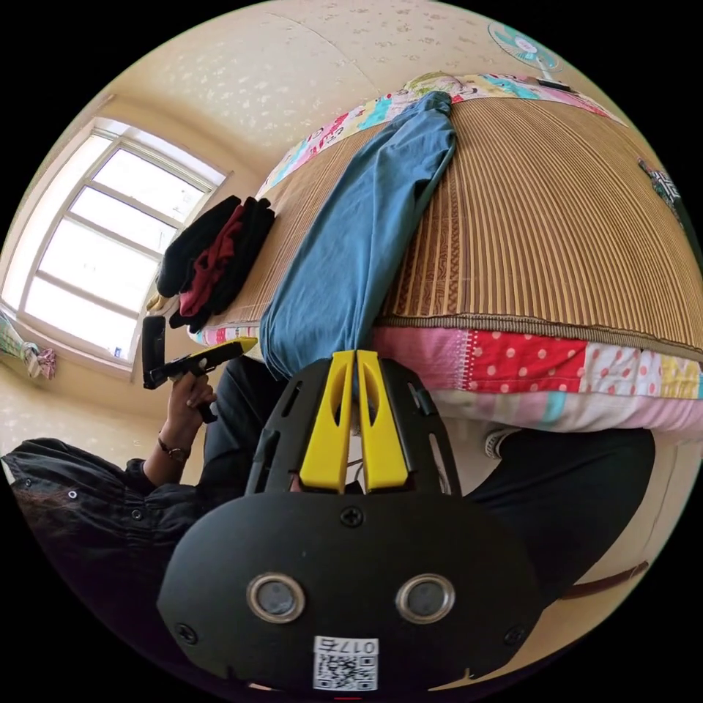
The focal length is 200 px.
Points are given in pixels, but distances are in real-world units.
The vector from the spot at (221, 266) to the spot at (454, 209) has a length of 572 millimeters.
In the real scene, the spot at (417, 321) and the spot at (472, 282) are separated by 68 millimeters, point to point.
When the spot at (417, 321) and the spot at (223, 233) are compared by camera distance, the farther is the spot at (223, 233).
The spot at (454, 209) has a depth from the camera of 201 millimeters.
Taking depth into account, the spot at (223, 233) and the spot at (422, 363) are 643 millimeters apart.
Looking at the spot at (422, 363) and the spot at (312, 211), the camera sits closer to the spot at (422, 363).
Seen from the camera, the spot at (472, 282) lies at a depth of 170 millimeters.
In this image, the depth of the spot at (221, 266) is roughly 470 millimeters.
